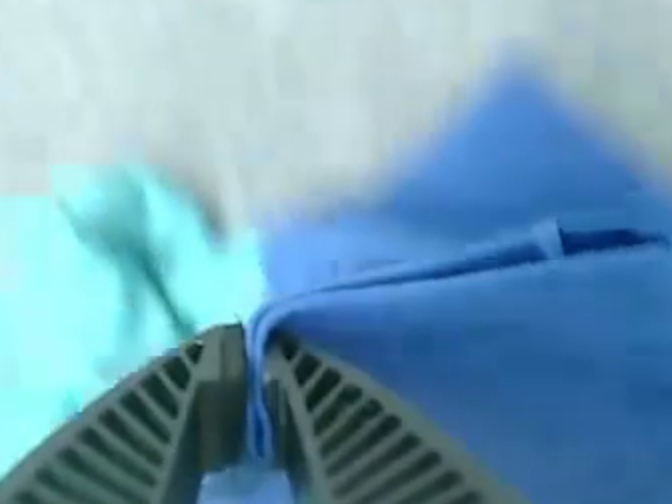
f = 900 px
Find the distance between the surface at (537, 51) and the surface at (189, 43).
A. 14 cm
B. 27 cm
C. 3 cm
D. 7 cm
A. 14 cm
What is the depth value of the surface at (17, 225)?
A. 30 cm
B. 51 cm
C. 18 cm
A. 30 cm
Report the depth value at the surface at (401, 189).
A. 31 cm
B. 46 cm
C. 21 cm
A. 31 cm
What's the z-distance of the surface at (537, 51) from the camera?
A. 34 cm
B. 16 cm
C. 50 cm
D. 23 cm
A. 34 cm
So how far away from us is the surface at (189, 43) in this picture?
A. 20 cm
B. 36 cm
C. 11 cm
B. 36 cm
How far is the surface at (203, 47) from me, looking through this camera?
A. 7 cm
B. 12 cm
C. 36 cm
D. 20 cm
C. 36 cm
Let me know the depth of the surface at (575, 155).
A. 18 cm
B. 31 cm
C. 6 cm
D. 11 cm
B. 31 cm
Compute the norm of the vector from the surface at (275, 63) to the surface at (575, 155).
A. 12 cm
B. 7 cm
A. 12 cm
